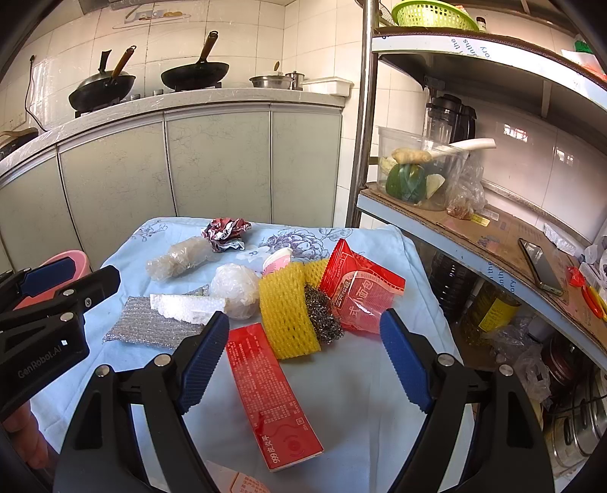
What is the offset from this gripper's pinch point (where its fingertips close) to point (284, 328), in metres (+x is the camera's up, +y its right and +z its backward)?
(-0.029, -0.018, -0.058)

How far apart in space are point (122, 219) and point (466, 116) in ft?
3.566

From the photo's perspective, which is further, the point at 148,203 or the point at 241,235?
the point at 148,203

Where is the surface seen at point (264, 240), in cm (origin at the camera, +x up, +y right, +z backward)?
(1.6, -6.6, -38.0)

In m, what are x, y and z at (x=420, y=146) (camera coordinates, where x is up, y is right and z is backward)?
(0.220, 0.248, -0.418)

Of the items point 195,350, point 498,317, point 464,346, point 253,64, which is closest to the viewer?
point 195,350

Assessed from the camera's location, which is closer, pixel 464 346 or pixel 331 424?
pixel 331 424

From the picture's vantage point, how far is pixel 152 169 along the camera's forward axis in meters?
0.615

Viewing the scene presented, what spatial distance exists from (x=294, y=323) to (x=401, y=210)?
1.236ft

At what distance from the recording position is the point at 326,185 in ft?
3.679

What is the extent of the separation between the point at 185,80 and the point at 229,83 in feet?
1.592

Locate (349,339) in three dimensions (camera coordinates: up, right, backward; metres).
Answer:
(-0.094, 0.048, -0.231)

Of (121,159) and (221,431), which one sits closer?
(221,431)

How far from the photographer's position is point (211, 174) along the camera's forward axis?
0.759 meters

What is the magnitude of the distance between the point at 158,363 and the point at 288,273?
0.135 m

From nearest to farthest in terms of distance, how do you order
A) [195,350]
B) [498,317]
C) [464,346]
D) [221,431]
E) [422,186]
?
[195,350] → [221,431] → [422,186] → [498,317] → [464,346]

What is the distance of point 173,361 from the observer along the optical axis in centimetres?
7.0

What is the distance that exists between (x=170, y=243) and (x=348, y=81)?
37.92 inches

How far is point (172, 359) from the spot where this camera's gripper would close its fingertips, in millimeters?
78

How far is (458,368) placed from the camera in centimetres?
6.4

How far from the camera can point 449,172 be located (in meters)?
0.426

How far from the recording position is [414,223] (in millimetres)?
442

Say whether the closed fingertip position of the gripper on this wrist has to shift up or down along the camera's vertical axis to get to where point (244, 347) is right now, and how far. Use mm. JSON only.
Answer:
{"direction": "down", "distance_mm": 51}

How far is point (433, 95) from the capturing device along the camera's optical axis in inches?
22.54

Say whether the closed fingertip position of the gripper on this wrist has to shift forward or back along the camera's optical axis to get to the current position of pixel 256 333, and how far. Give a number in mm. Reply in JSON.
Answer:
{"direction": "forward", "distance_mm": 78}

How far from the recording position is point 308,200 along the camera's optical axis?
109.5 cm

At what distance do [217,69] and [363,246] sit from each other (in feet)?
3.081
